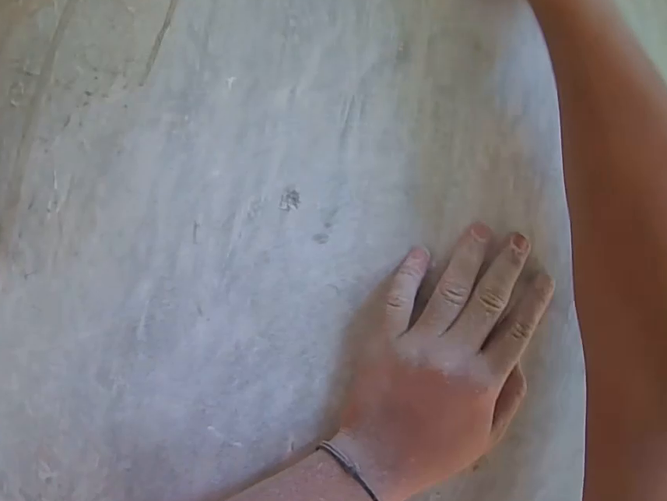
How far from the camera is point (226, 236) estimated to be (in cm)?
26.9

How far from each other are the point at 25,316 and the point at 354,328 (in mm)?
219

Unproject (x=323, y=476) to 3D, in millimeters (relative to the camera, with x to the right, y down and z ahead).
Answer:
(-2, 109, 214)

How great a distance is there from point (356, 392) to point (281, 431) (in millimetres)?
55

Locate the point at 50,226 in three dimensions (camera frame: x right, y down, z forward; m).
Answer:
(-0.184, -0.020, 0.276)

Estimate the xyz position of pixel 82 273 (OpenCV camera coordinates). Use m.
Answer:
(-0.158, 0.012, 0.273)

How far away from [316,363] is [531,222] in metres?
0.15

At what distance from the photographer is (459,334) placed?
22.4 centimetres

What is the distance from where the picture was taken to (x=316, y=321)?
0.871ft

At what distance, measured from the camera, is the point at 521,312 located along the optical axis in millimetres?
236

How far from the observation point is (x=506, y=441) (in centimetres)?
25.6

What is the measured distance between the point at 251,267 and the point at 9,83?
23.4cm

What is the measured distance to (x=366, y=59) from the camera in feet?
0.89

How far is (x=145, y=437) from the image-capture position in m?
0.27

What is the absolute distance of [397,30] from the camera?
0.27 meters

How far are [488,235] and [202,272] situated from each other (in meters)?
0.16

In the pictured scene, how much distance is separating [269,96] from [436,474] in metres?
0.23

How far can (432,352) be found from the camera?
8.80 inches
